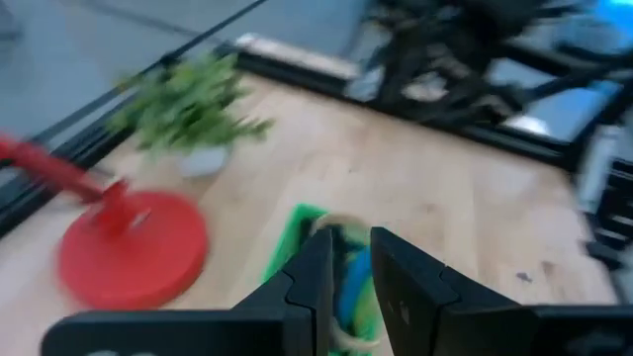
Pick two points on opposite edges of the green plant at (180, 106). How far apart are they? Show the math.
Real span ~ 16.1 cm
Opposite edges: (112, 120), (247, 94)
Span in the image = sqrt((247 - 112)**2 + (120 - 94)**2) = 137 px
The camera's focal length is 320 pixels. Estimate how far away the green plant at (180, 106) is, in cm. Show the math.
Depth = focal length * real span / span in the image = 320 * 16.1 / 137 = 37.6 cm
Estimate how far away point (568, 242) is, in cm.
47.7
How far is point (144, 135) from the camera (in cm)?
35.2
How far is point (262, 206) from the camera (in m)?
0.431
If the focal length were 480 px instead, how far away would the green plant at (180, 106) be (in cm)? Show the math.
Depth = focal length * real span / span in the image = 480 * 16.1 / 137 = 56.4 cm
